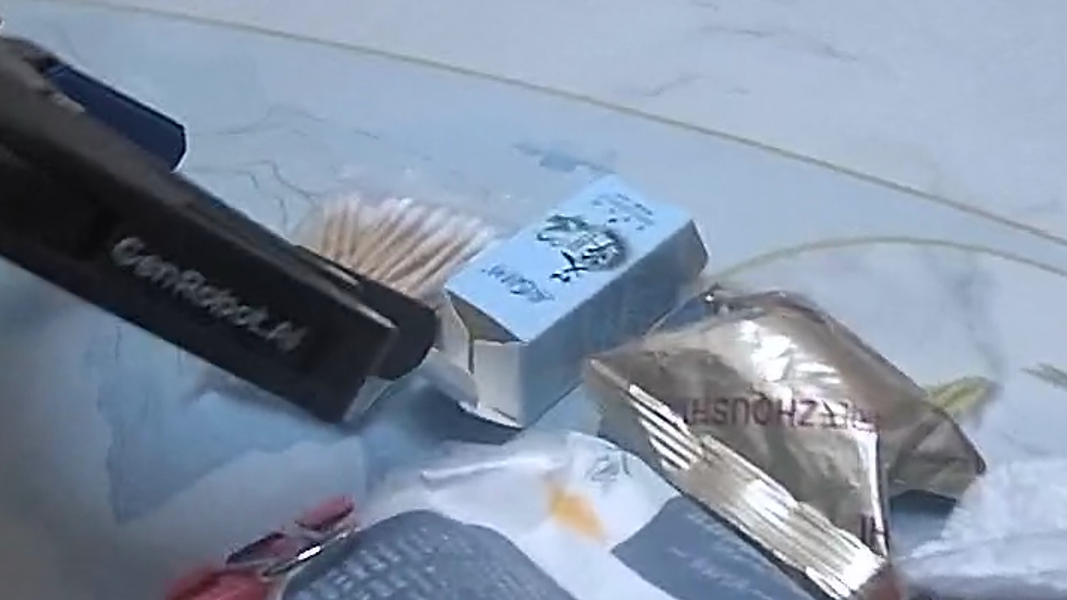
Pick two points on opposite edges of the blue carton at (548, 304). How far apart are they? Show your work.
Physical size ≈ 8.2 cm
Edges: (441, 391), (670, 205)
Apparent size = √((670 − 441)² + (391 − 205)²) = 295 px
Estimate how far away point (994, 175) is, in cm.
41.0
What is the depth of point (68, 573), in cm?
24.1
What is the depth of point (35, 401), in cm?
27.1
